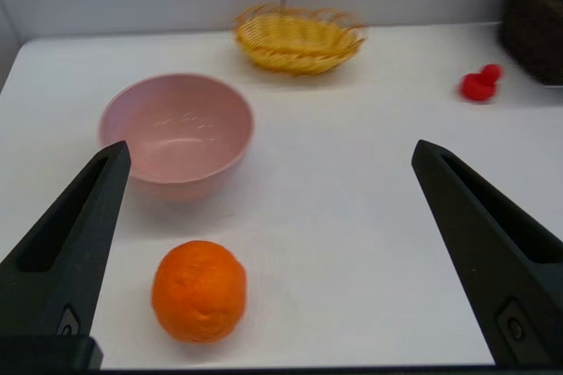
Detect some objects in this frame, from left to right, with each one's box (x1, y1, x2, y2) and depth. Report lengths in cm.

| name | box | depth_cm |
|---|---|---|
| pink bowl | [99, 74, 254, 201] | 42.8 |
| orange fruit | [151, 241, 247, 343] | 26.4 |
| yellow wicker basket | [235, 4, 365, 75] | 55.6 |
| small red object | [460, 64, 502, 102] | 50.2 |

